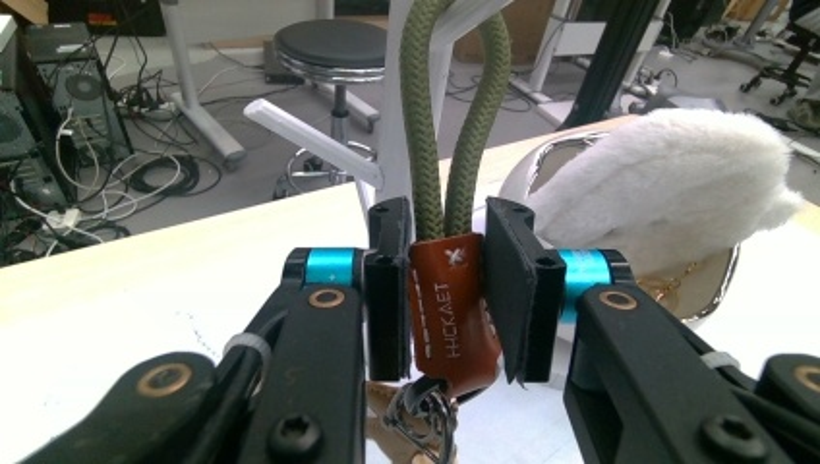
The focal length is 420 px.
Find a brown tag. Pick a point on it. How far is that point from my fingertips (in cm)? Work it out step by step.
Where the fingertips would meet: at (445, 259), depth ≈ 11.4 cm
Brown tag: at (453, 333), depth ≈ 10.3 cm
Ahead = object depth - fingertip depth = 10.3 - 11.4 = -1.1 cm
Right of the fingertips ≈ 0.1 cm
Down from the fingertips ≈ 1.7 cm
Distance = sqrt(ahead^2 + right^2 + down^2) = sqrt((-1.1)^2 + 0.1^2 + 1.7^2) = 2.0 cm
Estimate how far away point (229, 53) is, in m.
2.146
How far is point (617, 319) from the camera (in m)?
0.069
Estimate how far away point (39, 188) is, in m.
1.143
